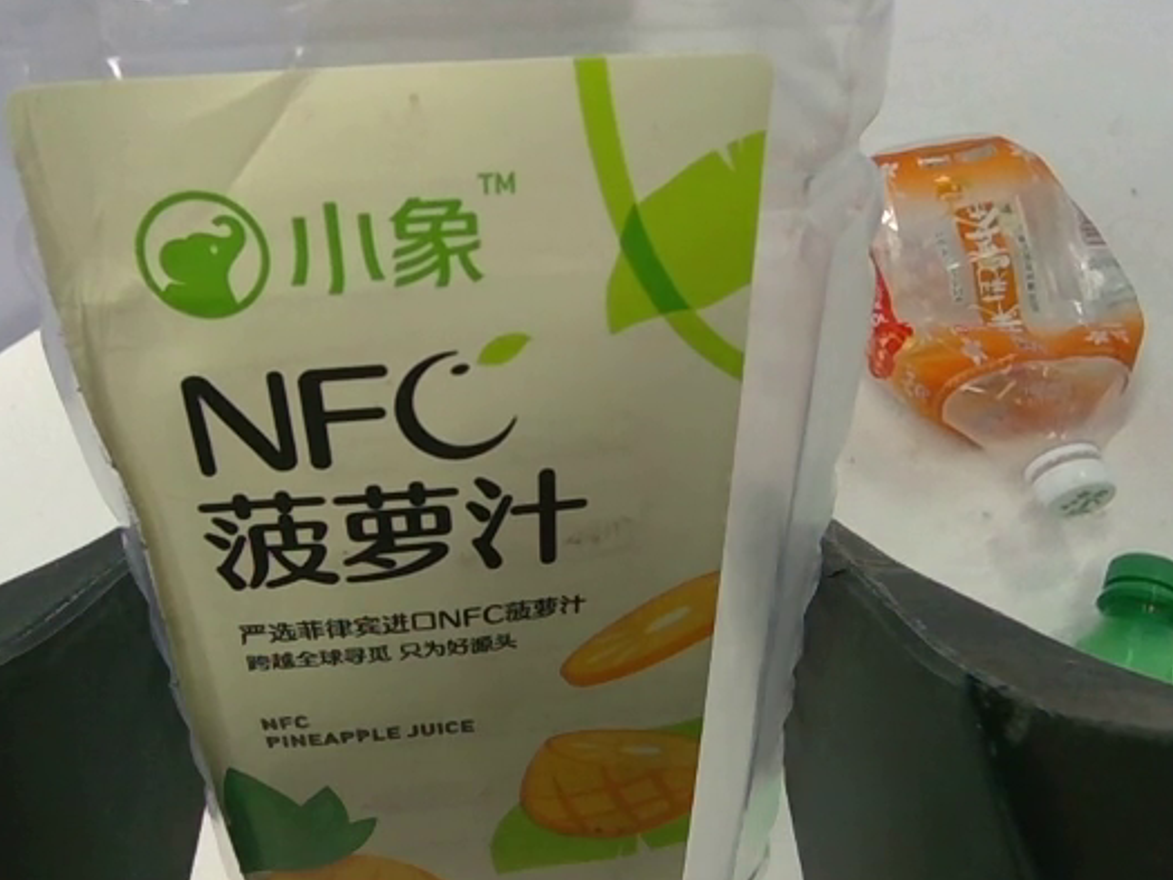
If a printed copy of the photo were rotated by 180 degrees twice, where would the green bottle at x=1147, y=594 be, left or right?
right
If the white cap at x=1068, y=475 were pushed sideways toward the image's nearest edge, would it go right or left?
right
